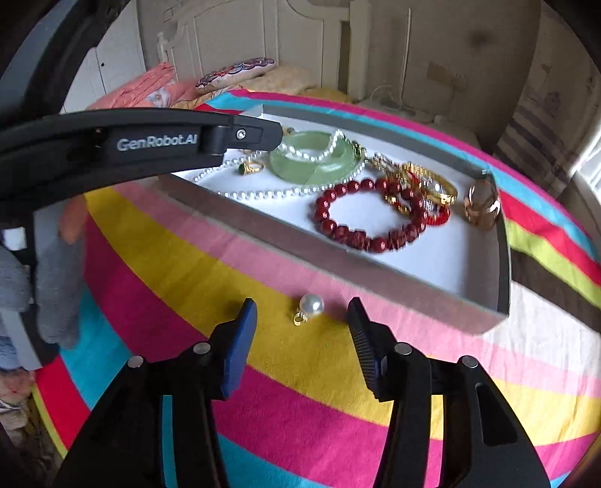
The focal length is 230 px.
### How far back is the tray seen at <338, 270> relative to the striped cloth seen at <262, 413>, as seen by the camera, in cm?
4.1 cm

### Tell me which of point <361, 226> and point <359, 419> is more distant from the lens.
Point <361, 226>

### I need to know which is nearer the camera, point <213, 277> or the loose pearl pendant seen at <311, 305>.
The loose pearl pendant seen at <311, 305>

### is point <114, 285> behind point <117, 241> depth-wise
No

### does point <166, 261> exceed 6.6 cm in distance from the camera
Yes

